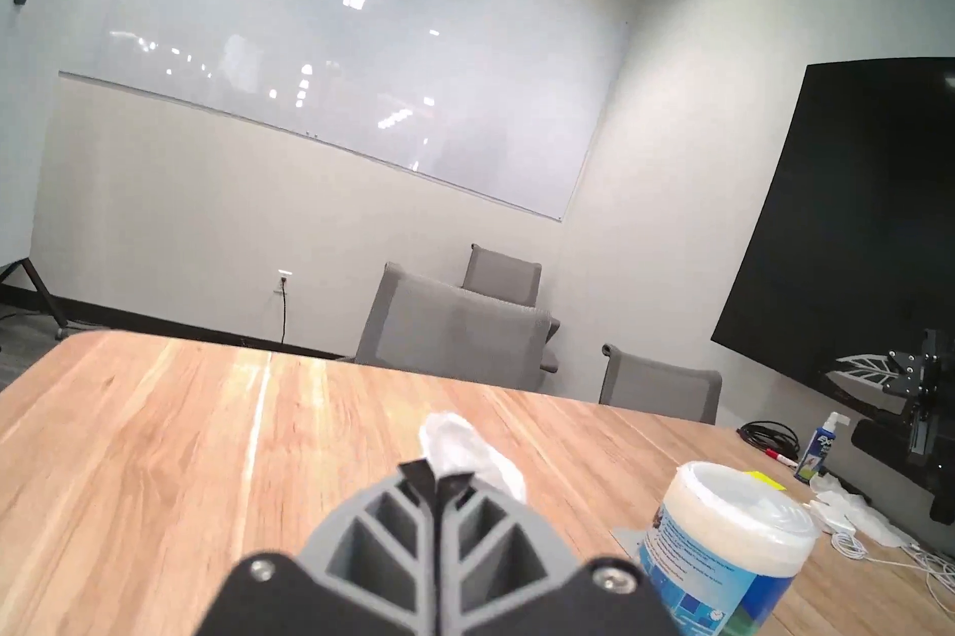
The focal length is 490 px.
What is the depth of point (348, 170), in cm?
255.8
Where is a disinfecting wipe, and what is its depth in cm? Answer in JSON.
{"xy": [728, 541], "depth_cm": 29.4}
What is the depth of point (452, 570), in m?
0.084
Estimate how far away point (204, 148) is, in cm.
235.1
